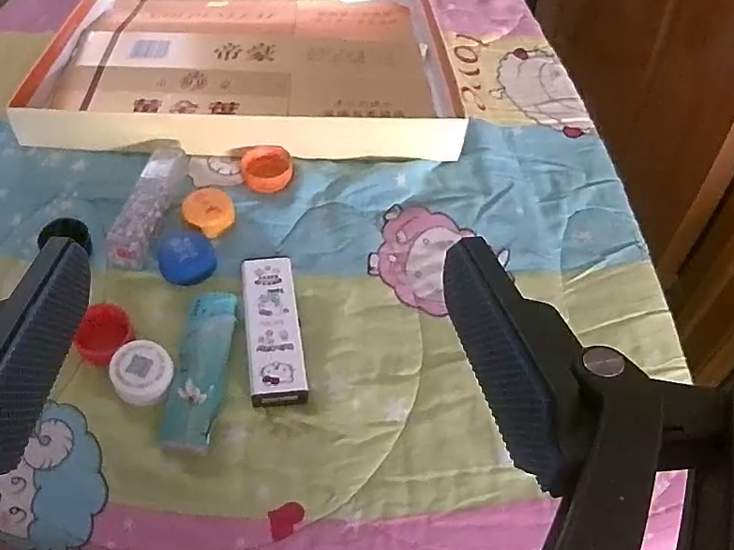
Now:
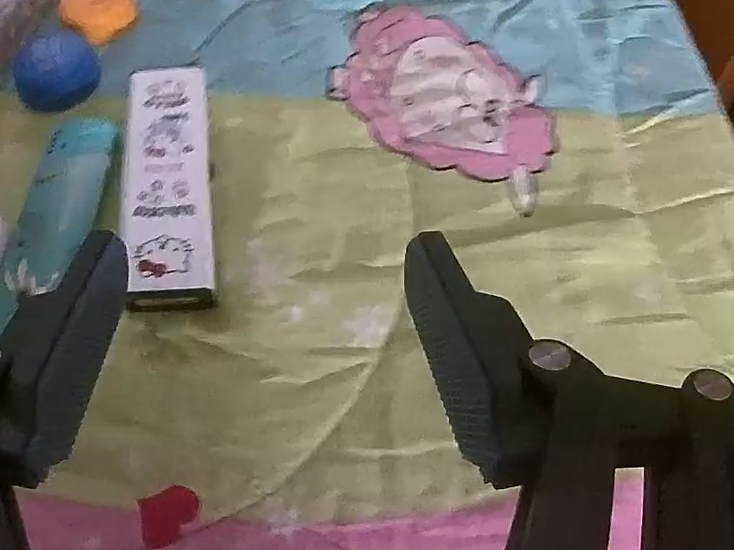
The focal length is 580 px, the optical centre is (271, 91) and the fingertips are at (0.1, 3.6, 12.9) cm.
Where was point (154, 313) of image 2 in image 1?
[271, 407]
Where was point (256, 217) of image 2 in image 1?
[328, 350]
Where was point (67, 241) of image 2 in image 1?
[213, 368]
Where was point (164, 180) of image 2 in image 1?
[273, 329]
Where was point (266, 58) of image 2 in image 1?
[326, 249]
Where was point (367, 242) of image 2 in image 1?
[395, 362]
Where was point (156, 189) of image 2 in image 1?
[269, 335]
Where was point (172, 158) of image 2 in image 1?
[277, 316]
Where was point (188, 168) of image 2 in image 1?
[287, 322]
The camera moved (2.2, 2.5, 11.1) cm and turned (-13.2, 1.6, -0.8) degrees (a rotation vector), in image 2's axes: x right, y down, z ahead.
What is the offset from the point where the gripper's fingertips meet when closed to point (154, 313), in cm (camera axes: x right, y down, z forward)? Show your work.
Match in image 1: (271, 407)
Lens distortion: too large to triangulate
Depth by eye ≈ 14.2 cm
Right of the camera ≈ -3.1 cm
Down from the camera ≈ 5.8 cm
From the fingertips = (right, down, depth) − fingertips = (-3.1, 5.8, 14.2) − (0.1, 3.6, 12.9) = (-3.2, 2.2, 1.3) cm
Between the fingers? no
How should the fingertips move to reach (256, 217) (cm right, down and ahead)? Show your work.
Match in image 1: (328, 350)
Lens distortion: too large to triangulate
Depth by eye ≈ 16.1 cm
Right of the camera = (x − centre x) × depth ÷ focal length = (256 − 271) × 16.1 ÷ 580 = -0.4 cm
Down from the camera = (y − centre y) × depth ÷ focal length = (217 − 91) × 16.1 ÷ 580 = 3.5 cm
From the fingertips = (right, down, depth) − fingertips = (-0.4, 3.5, 16.1) − (0.1, 3.6, 12.9) = (-0.5, -0.1, 3.2) cm
Between the fingers? no
